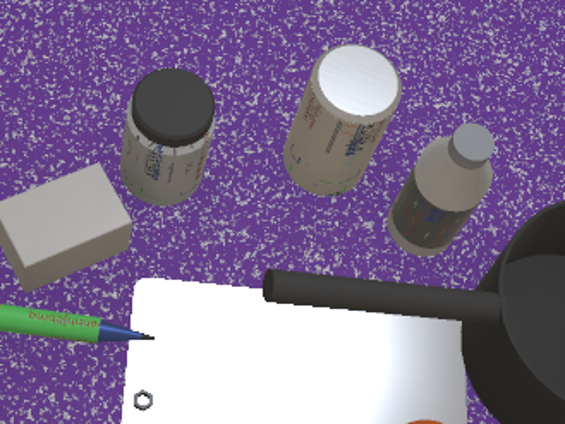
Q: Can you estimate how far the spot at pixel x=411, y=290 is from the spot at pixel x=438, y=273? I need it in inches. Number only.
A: 5.4
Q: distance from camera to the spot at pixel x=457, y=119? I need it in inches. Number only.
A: 40.7
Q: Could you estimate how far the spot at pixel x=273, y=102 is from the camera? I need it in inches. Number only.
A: 39.7
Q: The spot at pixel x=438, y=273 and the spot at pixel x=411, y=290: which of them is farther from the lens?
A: spot at pixel x=438, y=273
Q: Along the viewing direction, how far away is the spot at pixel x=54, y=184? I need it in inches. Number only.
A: 35.0
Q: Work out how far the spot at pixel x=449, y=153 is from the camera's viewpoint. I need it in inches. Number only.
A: 34.3
